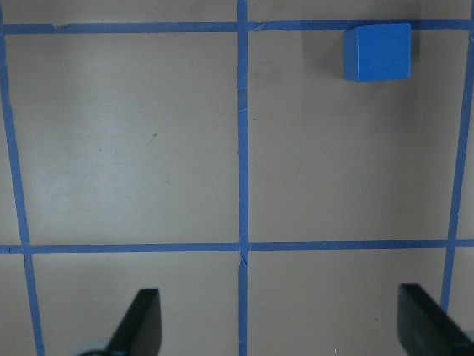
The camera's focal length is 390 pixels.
Input: Say the depth of the blue block seen at (377, 51).
A) 0.354 m
B) 0.821 m
C) 0.539 m
Output: A
Input: How wide is the blue block seen at (377, 51) where the fingers would close on it?
A) 0.066 m
B) 0.116 m
Output: A
